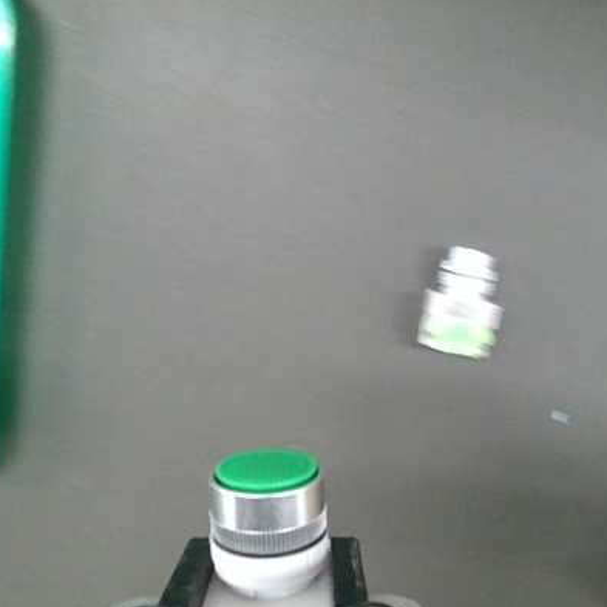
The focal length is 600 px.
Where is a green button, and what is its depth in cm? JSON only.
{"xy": [264, 470], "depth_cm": 14.1}
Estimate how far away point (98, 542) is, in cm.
44.7
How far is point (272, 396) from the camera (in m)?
0.41
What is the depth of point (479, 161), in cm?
36.6
